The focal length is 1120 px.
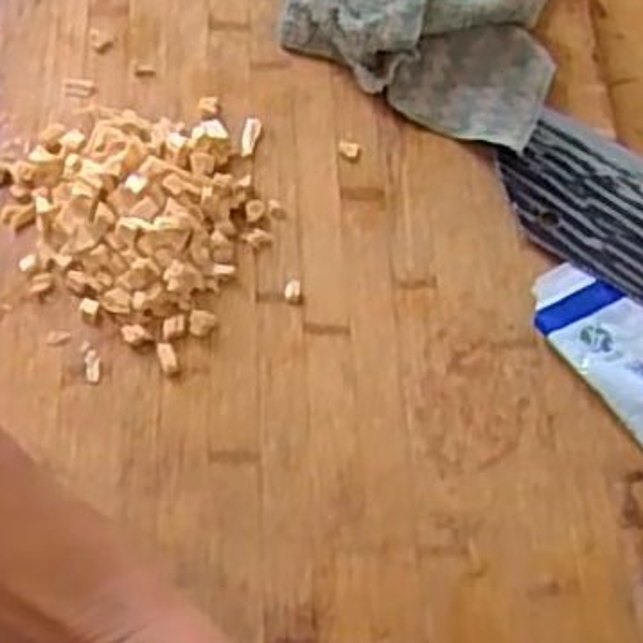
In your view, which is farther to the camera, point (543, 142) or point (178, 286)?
point (543, 142)

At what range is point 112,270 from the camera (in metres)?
0.51

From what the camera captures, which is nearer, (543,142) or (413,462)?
(413,462)

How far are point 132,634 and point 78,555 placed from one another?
0.03 meters

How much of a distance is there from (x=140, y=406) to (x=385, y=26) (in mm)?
224

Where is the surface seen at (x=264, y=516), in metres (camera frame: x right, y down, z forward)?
(-0.024, 0.081, 0.475)

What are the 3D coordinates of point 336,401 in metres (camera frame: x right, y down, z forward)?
(0.007, 0.035, 0.502)

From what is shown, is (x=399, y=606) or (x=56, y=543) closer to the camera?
(x=56, y=543)

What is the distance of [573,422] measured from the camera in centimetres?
50.2

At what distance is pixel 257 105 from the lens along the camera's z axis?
1.904 ft

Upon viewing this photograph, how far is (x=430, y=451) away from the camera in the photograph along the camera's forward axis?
1.620ft

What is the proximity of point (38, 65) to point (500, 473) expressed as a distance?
1.044 ft

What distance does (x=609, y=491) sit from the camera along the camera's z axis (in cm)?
48.6

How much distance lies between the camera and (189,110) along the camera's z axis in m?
0.57

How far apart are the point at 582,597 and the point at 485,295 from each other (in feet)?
0.48

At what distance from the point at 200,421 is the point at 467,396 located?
120 millimetres

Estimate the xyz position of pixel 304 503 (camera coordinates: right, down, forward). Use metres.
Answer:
(-0.007, 0.077, 0.478)

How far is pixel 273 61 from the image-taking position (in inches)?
23.33

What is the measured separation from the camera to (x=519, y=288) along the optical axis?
0.53 metres

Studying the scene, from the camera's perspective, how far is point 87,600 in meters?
0.31

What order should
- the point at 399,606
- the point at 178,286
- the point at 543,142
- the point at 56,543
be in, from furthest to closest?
the point at 543,142
the point at 178,286
the point at 399,606
the point at 56,543

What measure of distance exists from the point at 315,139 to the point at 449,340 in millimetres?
128

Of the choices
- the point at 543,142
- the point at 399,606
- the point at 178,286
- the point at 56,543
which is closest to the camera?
the point at 56,543
